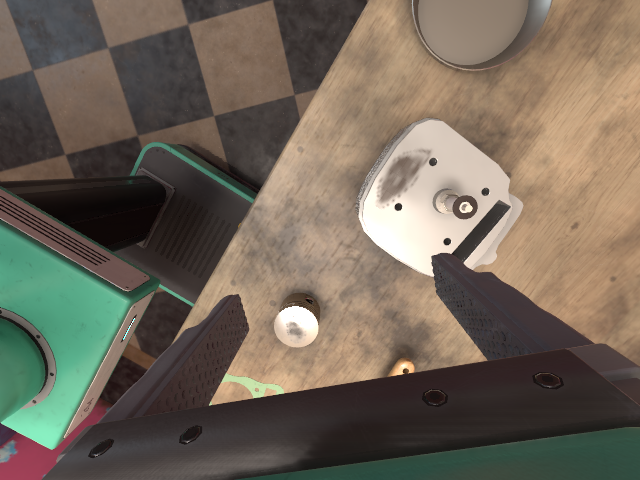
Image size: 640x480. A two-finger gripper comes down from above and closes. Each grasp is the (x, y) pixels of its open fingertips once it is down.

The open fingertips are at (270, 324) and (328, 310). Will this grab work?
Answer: Yes

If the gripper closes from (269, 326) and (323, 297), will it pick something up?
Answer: Yes

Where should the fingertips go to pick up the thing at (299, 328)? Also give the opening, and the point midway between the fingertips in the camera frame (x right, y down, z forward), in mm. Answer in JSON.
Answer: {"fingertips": [[270, 309], [327, 323]], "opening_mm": 77, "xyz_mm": [-28, 101, 419]}

